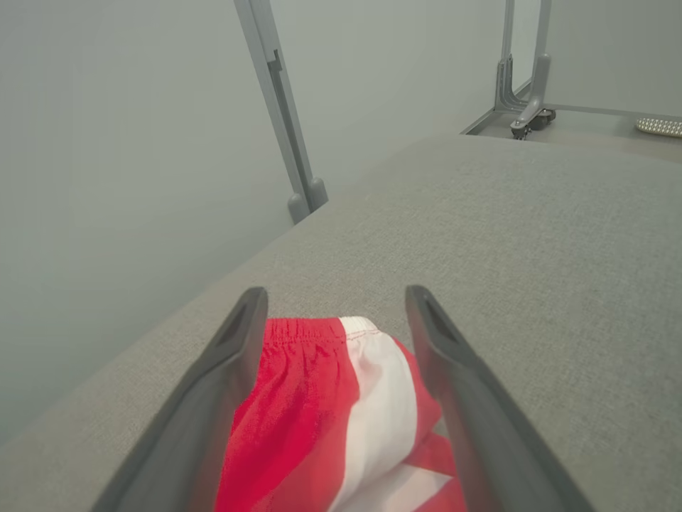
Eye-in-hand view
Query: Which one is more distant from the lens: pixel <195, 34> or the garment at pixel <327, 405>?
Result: Pixel <195, 34>
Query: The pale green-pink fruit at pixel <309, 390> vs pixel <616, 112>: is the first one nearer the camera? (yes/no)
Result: Not in this picture
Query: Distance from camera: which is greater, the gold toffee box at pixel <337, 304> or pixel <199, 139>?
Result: Gold toffee box not found
